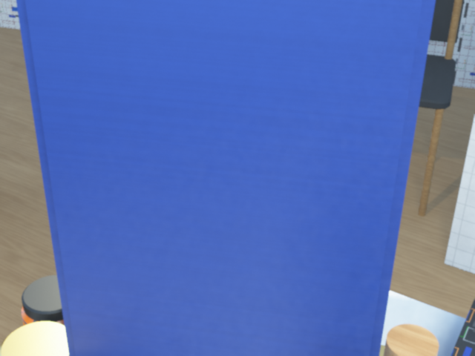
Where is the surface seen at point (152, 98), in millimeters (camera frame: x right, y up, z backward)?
(-58, 55, -502)

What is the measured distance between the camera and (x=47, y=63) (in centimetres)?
50.2

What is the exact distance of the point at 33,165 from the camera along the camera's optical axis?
2.93 m

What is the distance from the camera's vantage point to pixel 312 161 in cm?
50.5

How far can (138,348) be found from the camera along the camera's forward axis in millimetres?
631

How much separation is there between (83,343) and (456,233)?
190.4cm

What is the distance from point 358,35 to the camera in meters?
0.45

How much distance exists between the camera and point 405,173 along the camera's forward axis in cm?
50.1

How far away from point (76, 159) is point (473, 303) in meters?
0.45

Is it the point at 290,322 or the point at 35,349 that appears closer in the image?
the point at 290,322

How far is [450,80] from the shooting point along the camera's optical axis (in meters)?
2.57

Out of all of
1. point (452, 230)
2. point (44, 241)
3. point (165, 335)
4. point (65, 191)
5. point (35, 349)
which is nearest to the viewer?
point (65, 191)

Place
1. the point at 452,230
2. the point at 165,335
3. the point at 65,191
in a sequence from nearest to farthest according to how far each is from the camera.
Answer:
the point at 65,191 < the point at 165,335 < the point at 452,230

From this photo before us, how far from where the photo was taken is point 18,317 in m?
2.18

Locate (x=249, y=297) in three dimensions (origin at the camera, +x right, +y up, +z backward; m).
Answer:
(0.010, -0.095, -0.579)

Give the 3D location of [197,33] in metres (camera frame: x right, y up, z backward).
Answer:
(-0.026, 0.093, -0.471)

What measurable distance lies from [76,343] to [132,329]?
0.06 metres

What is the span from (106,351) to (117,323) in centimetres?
3.7

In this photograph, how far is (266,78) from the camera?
47.9 centimetres

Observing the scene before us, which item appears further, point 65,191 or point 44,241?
point 44,241

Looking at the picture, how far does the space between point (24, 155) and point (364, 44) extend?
271.6cm

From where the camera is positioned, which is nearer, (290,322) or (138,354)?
(290,322)

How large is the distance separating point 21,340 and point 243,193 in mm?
297
